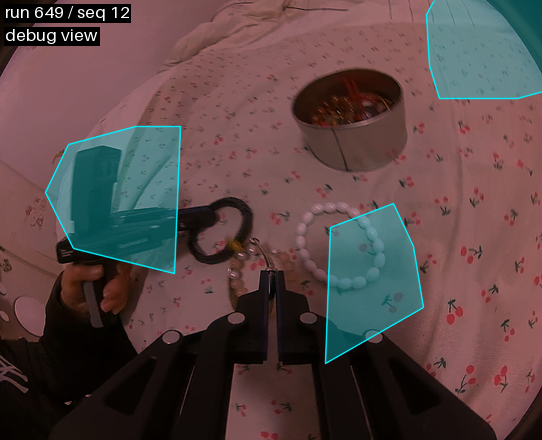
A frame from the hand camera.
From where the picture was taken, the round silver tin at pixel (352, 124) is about 120mm away.
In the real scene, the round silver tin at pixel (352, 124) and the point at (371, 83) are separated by 86mm, point to point.
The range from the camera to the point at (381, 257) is 121mm.
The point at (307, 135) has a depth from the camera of 155mm.
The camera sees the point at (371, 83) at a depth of 148mm.
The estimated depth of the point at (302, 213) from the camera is 164mm.
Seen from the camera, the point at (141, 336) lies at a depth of 196mm.
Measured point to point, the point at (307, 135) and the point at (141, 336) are 286mm apart.
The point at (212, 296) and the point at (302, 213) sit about 104mm from each other.
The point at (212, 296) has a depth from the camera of 170mm.
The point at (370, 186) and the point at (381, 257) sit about 55mm from each other.
